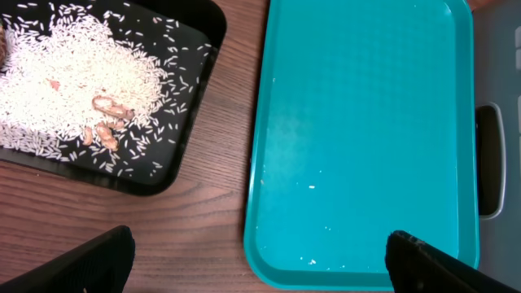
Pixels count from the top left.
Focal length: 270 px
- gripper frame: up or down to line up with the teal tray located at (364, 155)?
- You'd move down.
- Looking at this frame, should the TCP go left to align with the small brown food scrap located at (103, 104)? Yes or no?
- Yes
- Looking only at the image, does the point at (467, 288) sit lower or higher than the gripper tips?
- The point at (467, 288) is lower in the image.
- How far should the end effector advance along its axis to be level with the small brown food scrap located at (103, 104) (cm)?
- Around 15.7 cm to go.
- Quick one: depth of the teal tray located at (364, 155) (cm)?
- Looks like 31.4 cm.
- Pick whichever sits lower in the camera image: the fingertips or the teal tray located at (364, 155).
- The fingertips are lower in the camera image.
